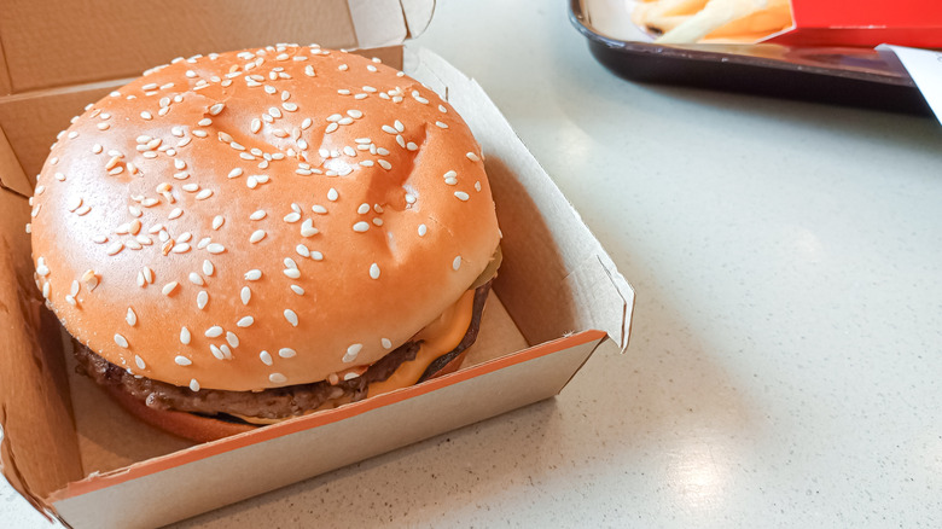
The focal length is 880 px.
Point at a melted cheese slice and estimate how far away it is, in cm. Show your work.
Pixel: (414, 367)
Opposite edges: (253, 423), (472, 317)
Span in the image = √((472 - 253)² + (423 - 317)²) = 243 px
Real span ≈ 5.9 cm
Distance = focal length × real span / span in the image = 880 × 5.9 / 243 = 21.4 cm
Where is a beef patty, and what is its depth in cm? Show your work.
Pixel: (269, 397)
Opposite edges: (81, 372), (476, 336)
Span in the image = √((476 - 81)² + (372 - 336)²) = 397 px
Real span ≈ 8.9 cm
Distance = focal length × real span / span in the image = 880 × 8.9 / 397 = 19.7 cm
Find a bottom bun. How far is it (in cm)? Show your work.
Pixel: (178, 419)
Opposite edges: (105, 390), (254, 429)
Span in the image = √((254 - 105)² + (429 - 390)²) = 154 px
Real span ≈ 3.5 cm
Distance = focal length × real span / span in the image = 880 × 3.5 / 154 = 20.0 cm
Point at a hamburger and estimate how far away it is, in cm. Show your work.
Pixel: (265, 237)
Opposite edges: (36, 262), (493, 211)
Span in the image = √((493 - 36)² + (262 - 211)²) = 460 px
Real span ≈ 10.2 cm
Distance = focal length × real span / span in the image = 880 × 10.2 / 460 = 19.5 cm
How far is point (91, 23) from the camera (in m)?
0.249
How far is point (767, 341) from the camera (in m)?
0.245
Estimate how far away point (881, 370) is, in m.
0.240
